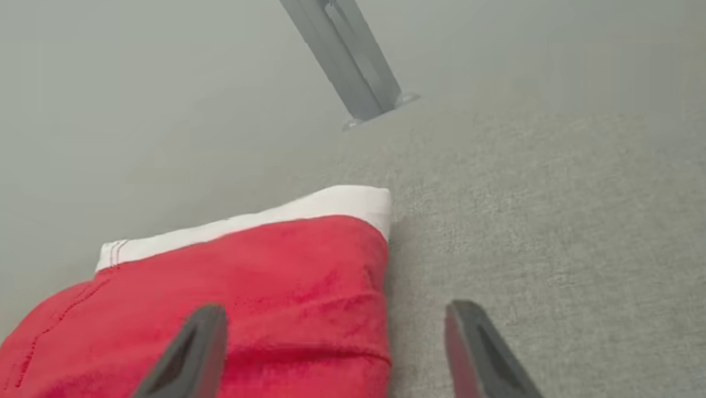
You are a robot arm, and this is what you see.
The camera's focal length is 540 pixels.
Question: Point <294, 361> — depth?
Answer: 16.6 centimeters

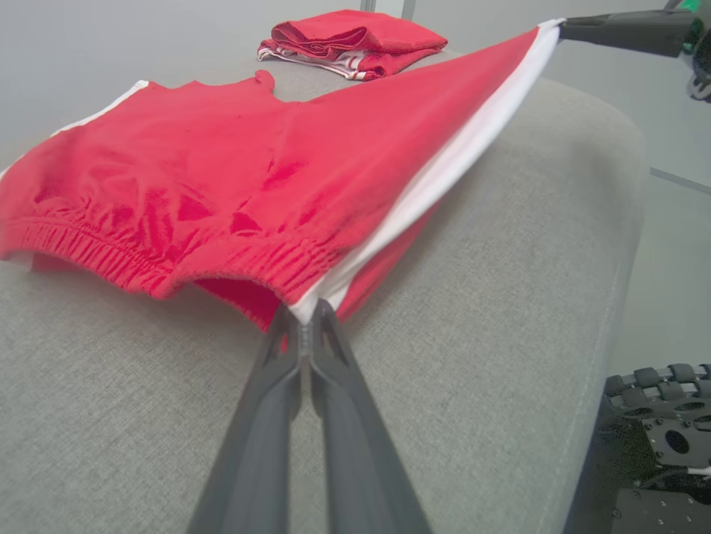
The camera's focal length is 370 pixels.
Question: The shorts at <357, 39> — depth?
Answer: 41.2 centimeters

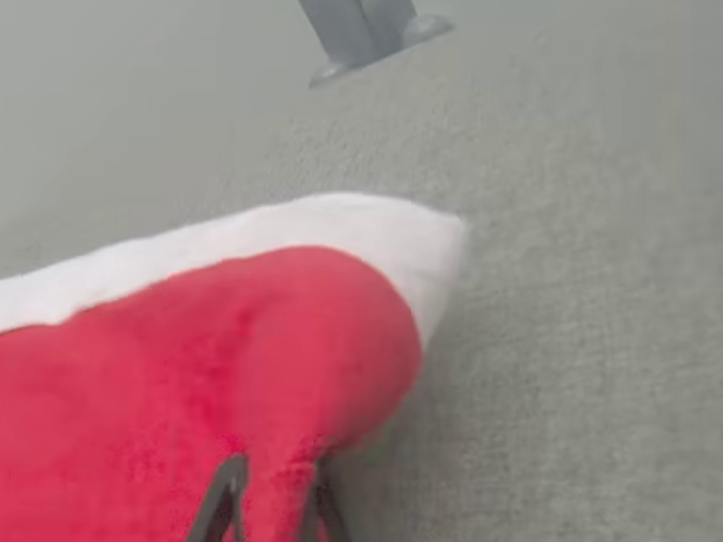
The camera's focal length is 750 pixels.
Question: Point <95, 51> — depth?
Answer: 63.4 centimeters

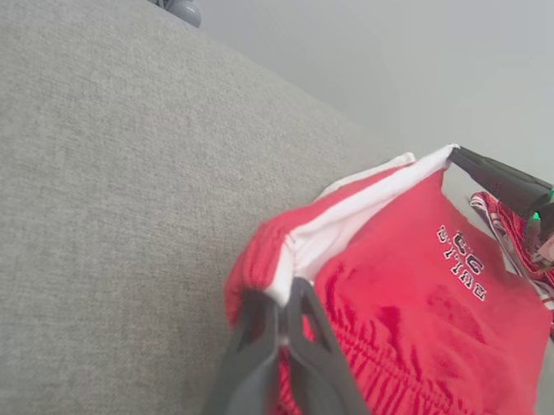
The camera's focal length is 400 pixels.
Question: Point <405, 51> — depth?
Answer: 67.3 centimeters

